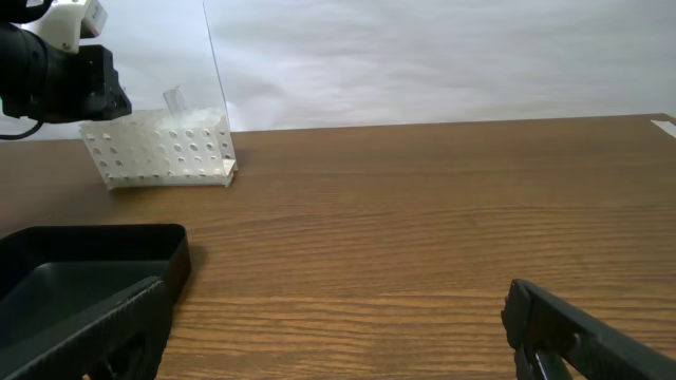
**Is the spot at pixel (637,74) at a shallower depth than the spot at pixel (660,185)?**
nope

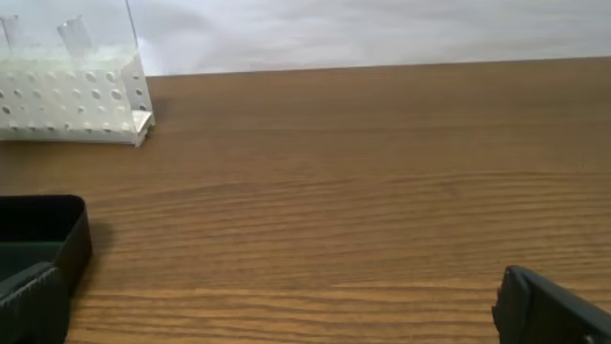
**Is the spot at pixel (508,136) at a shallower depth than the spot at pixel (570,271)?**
nope

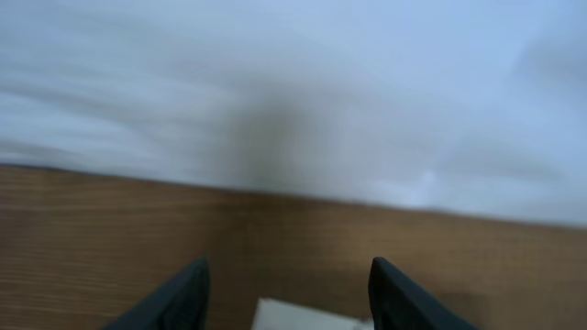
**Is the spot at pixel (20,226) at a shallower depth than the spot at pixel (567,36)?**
nope

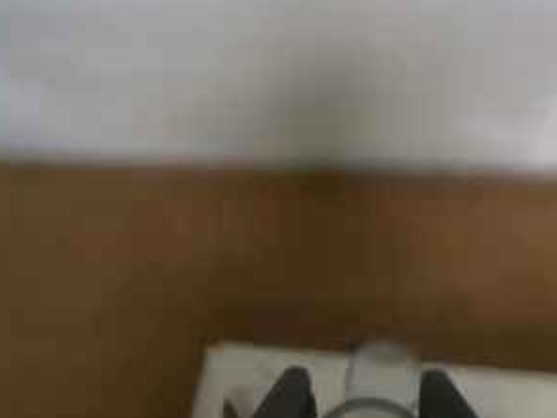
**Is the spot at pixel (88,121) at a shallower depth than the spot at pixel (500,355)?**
nope

